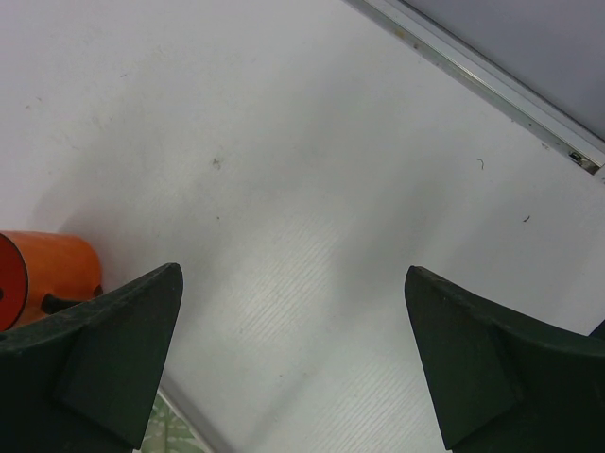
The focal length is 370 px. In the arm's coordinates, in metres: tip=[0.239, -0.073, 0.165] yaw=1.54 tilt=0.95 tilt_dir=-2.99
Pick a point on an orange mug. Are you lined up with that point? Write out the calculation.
Orange mug: at (44, 266)
Spot straight below the gripper: (343, 259)
Error right in the picture ~ -0.229 m
Error up in the picture ~ -0.007 m
Picture right, in the arm's axes = (cos(yaw), sin(yaw)) = (cos(1.54), sin(1.54)) = (0.031, 1.000)
Picture up, in the arm's axes = (-sin(yaw), cos(yaw)) = (-1.000, 0.031)
Move = error right * picture right + error up * picture up = -0.229 * (0.031, 1.000) + (-0.007) * (-1.000, 0.031) = (0.000, -0.229) m
Goal = tip + move = (0.239, -0.073) + (0.000, -0.229) = (0.239, -0.302) m
Distance to move = sqrt(0.000**2 + (-0.229)**2) = 0.229 m
Lined up (within 0.02 m)? 0.229 >= 0.02, so no
